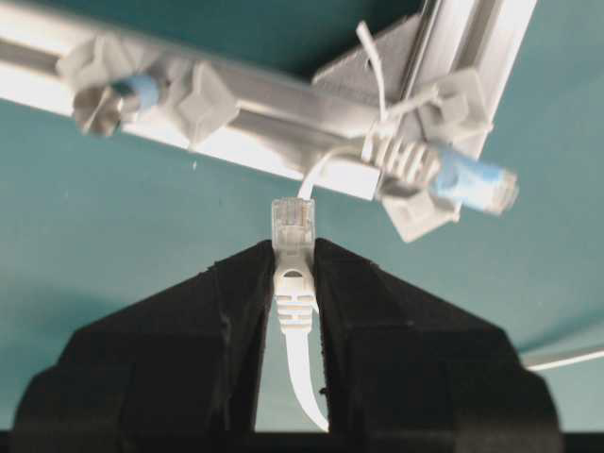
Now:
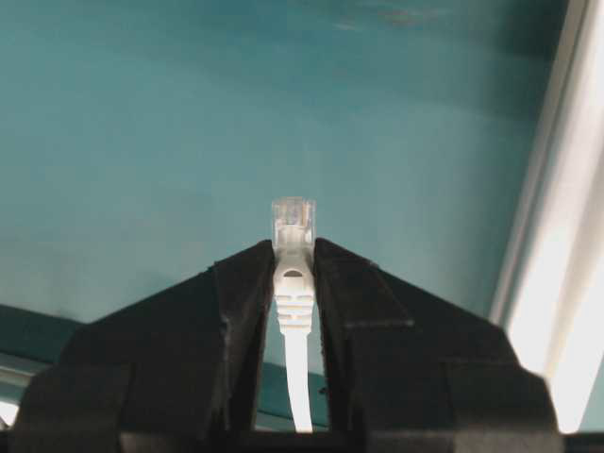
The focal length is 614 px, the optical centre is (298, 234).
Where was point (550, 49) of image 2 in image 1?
out of view
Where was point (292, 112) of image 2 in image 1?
out of view
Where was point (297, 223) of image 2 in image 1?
moved
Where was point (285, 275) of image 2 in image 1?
moved
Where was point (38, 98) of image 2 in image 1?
out of view
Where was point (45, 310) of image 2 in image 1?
out of view
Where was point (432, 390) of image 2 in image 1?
on the gripper
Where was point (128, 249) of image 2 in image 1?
out of view
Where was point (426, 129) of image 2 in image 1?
out of view
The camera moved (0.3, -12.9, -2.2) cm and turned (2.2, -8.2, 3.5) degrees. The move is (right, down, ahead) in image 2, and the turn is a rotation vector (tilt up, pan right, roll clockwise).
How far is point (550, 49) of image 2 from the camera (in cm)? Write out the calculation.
Same point in image 1: out of view, so can't triangulate
Depth: about 20.0 cm
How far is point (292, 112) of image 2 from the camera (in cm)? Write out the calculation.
Same point in image 1: out of view, so can't triangulate
Depth: about 21.6 cm
